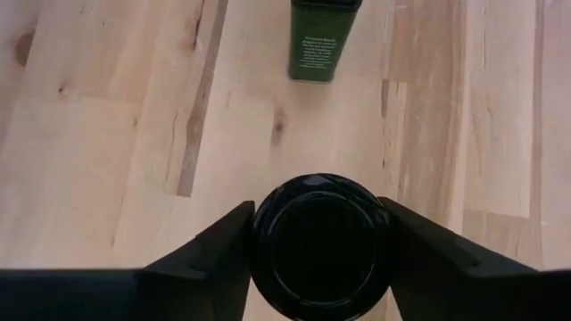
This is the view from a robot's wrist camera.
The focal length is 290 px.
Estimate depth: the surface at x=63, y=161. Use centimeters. 19 centimeters
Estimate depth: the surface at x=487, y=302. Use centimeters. 5 centimeters
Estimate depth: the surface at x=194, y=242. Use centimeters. 7 centimeters
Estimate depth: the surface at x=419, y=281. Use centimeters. 7 centimeters
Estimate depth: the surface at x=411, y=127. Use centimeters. 20 centimeters
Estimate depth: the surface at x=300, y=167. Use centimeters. 20 centimeters
